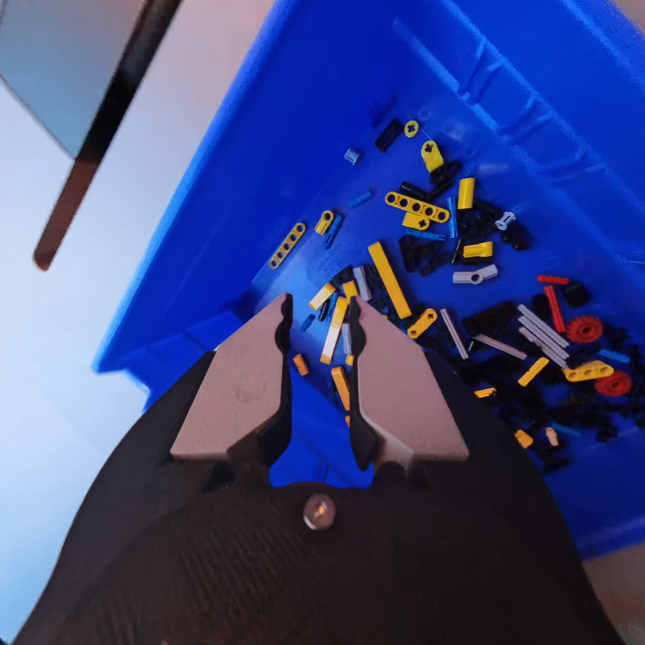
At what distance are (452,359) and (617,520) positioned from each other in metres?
0.126

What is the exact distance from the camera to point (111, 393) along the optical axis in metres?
0.300

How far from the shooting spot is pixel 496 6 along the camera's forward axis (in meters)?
0.075

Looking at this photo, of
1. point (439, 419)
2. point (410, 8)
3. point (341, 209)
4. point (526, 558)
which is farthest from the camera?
point (341, 209)

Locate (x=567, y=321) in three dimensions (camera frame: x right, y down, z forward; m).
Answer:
(0.154, -0.001, 0.169)

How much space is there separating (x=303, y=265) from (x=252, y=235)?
50 mm

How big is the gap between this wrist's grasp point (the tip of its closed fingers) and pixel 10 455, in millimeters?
596

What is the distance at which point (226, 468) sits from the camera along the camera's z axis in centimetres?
6.3

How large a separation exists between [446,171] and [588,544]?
9.41 inches

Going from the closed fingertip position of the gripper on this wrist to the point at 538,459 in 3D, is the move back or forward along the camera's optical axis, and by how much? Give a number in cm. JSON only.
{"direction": "forward", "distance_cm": 4.9}

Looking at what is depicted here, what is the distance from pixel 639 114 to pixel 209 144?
12.2 cm

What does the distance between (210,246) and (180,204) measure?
0.035 meters

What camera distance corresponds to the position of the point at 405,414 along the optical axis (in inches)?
2.85

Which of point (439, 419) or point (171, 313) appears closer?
point (439, 419)

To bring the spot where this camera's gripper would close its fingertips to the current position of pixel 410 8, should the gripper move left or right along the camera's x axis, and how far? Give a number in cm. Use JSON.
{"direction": "right", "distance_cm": 3.2}

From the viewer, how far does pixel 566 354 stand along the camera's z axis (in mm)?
172

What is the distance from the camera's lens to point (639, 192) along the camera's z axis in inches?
3.39

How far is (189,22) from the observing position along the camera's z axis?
0.170 m

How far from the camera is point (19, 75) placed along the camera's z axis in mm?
208

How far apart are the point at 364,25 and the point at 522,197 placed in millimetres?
104

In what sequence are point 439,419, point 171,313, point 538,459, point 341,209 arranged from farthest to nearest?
point 538,459
point 341,209
point 171,313
point 439,419

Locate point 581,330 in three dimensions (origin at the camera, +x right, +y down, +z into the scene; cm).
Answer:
(15.8, 0.5, 16.5)

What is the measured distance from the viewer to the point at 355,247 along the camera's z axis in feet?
0.614

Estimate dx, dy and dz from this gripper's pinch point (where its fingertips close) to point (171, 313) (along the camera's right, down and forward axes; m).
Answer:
(-0.085, 0.010, 0.001)

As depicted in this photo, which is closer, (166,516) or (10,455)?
(166,516)

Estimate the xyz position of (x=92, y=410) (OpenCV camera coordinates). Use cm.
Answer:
(-27.0, 10.4, 31.8)

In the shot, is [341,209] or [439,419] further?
[341,209]
